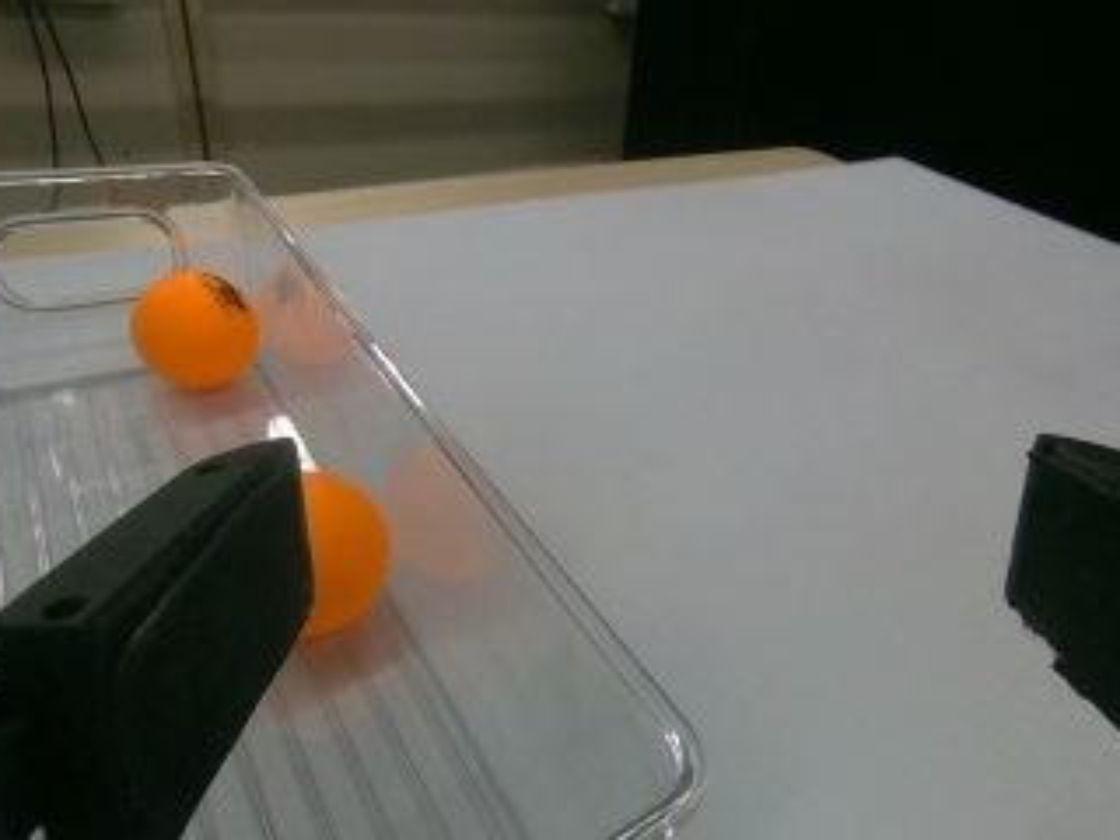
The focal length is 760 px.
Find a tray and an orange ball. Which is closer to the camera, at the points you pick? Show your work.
Tray: pixel (470, 719), depth ≈ 17.9 cm
Orange ball: pixel (197, 327), depth ≈ 24.5 cm
Compare the depths: 17.9 < 24.5
Closer: tray
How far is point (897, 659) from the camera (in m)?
0.213
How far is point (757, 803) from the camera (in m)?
0.172
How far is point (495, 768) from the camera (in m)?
0.171
